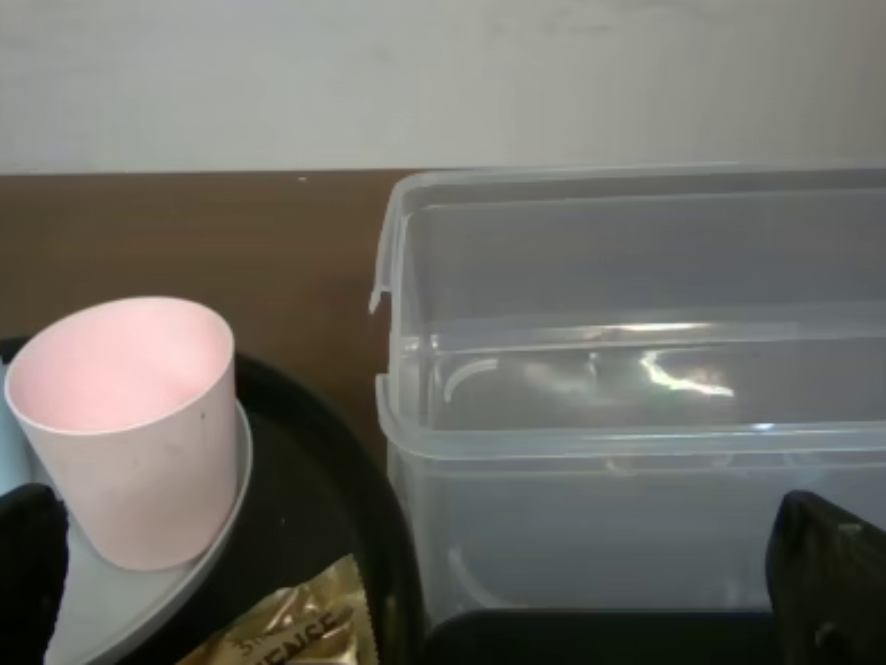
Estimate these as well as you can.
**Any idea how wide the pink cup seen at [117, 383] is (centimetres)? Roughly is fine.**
~7 cm.

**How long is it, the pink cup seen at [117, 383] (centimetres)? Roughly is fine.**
~10 cm.

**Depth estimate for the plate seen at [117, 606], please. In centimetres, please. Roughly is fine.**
~27 cm.

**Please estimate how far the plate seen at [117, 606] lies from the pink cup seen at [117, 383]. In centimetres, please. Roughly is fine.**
~8 cm.

